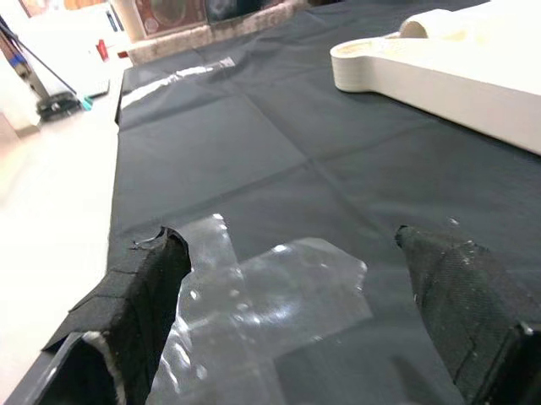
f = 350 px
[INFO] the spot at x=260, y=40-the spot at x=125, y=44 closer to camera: The spot at x=260, y=40.
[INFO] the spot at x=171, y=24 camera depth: 37.7 inches.
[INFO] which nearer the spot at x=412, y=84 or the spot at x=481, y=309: The spot at x=481, y=309.
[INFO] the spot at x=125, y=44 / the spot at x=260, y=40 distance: 22.3 inches.
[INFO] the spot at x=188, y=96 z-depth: 16.6 inches.
